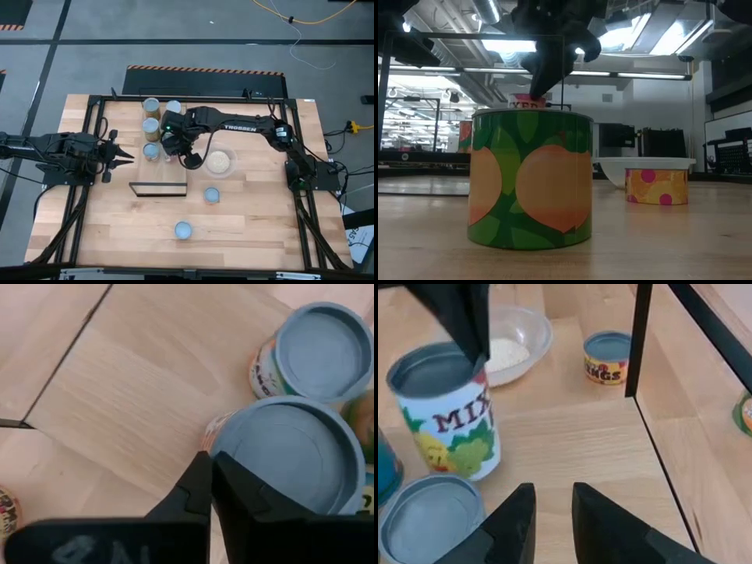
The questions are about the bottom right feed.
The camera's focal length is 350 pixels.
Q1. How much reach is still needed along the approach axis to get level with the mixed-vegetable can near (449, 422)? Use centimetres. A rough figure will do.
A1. 12cm

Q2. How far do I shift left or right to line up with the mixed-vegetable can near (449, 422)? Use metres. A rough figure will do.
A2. 0.05m left

